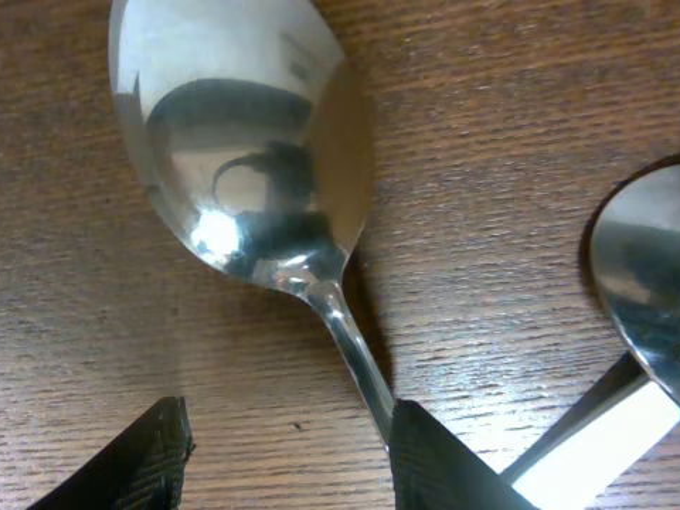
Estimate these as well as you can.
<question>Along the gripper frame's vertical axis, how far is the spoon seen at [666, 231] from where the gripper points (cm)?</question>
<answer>Up 3.9 cm</answer>
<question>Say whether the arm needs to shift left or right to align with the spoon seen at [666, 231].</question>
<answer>Right</answer>
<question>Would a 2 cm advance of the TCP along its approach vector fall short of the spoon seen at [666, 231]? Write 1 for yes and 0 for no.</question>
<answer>0</answer>
